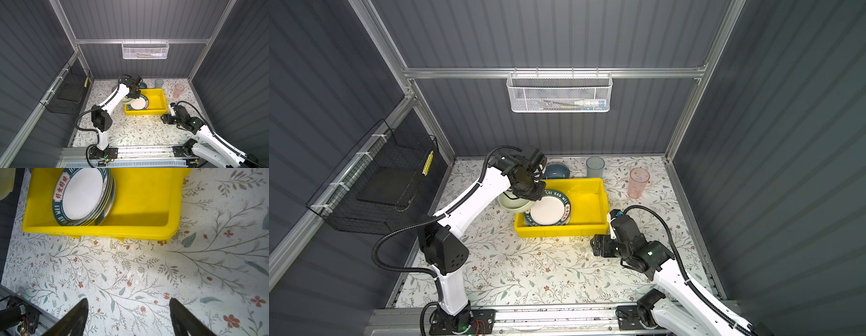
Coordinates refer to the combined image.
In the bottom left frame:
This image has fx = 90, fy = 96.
Tell me the sideways distance I'd have to cover to line up with the cloth at column 131, row 262. Roughly is fine. Tell me briefly.
Probably 5 millimeters to the right.
How far ahead along the tool axis is the cloth at column 131, row 262 from the TCP? Roughly is fine. Tell me briefly.
Around 125 millimeters forward.
